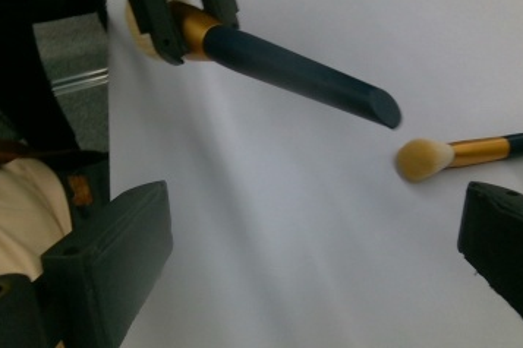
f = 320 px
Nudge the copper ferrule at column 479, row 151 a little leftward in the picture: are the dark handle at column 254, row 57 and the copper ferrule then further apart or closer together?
closer together

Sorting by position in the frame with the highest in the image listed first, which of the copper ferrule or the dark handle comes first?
the dark handle

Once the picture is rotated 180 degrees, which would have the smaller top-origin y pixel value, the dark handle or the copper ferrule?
the copper ferrule

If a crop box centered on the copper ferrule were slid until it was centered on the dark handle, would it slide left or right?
left

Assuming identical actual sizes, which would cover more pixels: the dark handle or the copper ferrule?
the dark handle

